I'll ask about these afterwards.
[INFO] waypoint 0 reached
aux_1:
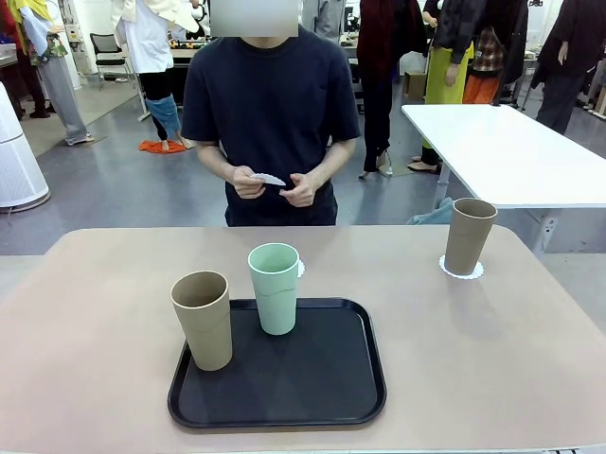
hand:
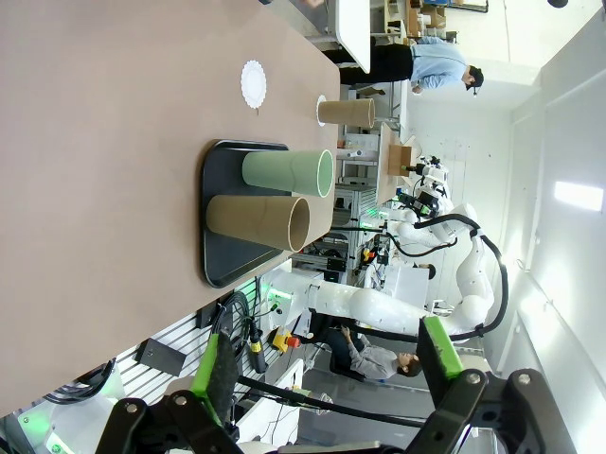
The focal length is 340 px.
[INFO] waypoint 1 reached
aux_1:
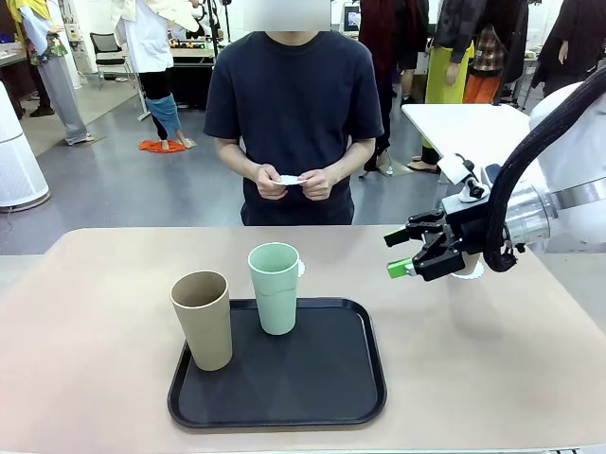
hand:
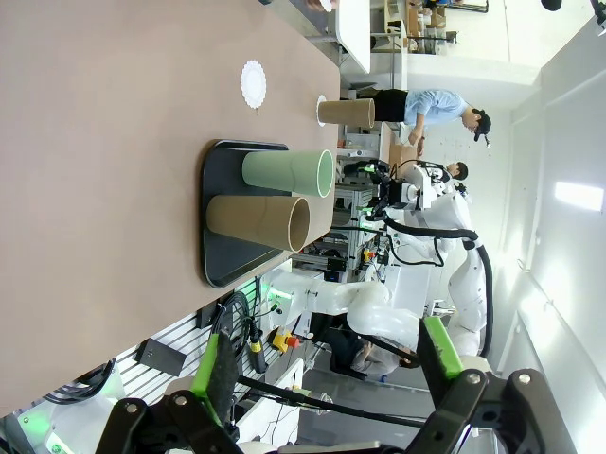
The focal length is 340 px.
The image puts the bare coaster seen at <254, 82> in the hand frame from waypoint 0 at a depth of 635 millimeters.
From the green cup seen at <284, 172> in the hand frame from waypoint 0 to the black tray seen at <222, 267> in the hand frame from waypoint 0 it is 211 millimeters.
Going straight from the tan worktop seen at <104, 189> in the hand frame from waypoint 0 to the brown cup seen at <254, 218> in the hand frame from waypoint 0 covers 225 millimeters.
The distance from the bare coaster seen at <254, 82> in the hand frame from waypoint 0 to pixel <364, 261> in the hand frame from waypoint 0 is 2192 millimeters.
